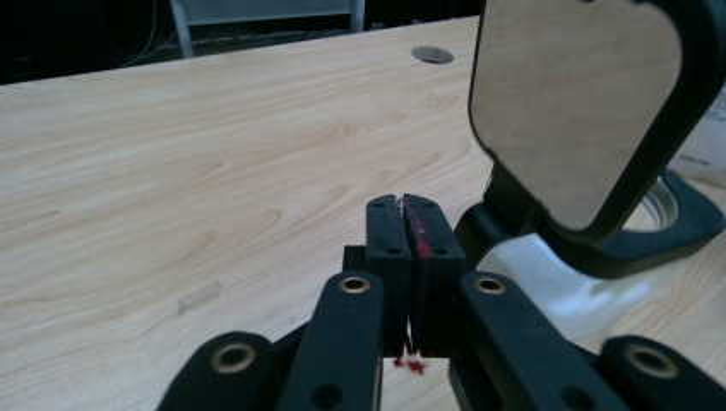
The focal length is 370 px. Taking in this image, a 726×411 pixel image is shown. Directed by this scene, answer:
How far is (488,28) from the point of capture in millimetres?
117

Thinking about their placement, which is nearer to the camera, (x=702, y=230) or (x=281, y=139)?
(x=702, y=230)

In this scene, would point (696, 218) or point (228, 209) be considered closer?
point (696, 218)

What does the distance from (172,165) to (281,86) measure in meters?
0.135

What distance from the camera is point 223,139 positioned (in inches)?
11.20

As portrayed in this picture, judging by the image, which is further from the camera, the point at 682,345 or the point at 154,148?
the point at 154,148

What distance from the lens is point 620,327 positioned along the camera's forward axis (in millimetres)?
200

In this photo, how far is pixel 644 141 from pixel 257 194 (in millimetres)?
211

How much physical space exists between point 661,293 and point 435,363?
150mm

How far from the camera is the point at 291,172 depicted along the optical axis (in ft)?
0.871

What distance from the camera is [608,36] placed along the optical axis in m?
0.082

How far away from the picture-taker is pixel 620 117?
3.38 inches

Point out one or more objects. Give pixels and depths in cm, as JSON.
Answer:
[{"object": "lid", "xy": [583, 103], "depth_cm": 9.5}]

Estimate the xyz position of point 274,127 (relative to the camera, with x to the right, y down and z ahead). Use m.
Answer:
(-0.072, -0.064, 0.301)

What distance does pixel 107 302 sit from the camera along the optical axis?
184 millimetres

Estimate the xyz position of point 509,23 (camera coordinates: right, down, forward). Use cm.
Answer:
(4.3, -5.4, 10.9)

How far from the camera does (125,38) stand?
140.9cm

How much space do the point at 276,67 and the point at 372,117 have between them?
0.123 metres
